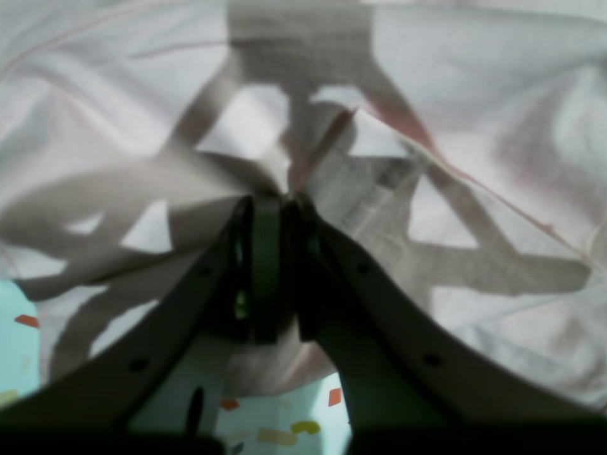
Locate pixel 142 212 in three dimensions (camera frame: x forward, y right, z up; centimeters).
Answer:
(10.5, -5.0, 0.5)

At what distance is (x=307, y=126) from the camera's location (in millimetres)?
109

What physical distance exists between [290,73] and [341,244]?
0.052 meters

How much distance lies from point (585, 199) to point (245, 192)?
122 mm

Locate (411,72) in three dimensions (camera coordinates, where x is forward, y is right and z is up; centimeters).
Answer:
(10.4, 3.1, 4.5)

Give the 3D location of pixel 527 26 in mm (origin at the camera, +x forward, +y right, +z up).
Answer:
(104, 65, 58)

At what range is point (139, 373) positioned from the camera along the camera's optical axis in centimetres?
5.3

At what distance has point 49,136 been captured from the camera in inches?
3.71

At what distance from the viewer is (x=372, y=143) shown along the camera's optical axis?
111mm

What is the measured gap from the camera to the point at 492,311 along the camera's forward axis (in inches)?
5.46

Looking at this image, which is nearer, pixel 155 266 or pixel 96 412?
pixel 96 412

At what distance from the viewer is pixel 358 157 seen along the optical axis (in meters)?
0.111

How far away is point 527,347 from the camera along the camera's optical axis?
0.148 meters

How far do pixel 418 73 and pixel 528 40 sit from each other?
0.033 metres

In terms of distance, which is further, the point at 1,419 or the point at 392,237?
the point at 392,237

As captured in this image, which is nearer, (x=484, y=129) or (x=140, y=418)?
(x=140, y=418)

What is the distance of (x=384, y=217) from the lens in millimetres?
120

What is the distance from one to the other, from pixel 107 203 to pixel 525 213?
143mm

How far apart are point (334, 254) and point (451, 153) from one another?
64 millimetres

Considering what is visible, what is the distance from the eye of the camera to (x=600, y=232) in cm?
13.8

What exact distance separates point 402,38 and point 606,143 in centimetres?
8.3
